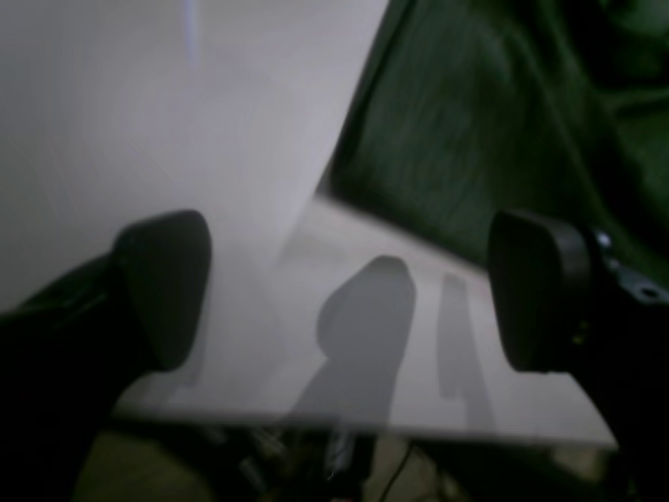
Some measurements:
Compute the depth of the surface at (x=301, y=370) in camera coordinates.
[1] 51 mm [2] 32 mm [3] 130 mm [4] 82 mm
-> [3] 130 mm
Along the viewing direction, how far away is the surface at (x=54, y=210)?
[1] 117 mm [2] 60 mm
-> [1] 117 mm
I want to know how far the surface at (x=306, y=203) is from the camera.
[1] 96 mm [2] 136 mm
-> [2] 136 mm
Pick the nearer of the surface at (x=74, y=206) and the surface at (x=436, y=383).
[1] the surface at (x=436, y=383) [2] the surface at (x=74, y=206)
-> [2] the surface at (x=74, y=206)
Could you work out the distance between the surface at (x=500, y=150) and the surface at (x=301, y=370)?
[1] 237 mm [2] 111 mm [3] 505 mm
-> [2] 111 mm
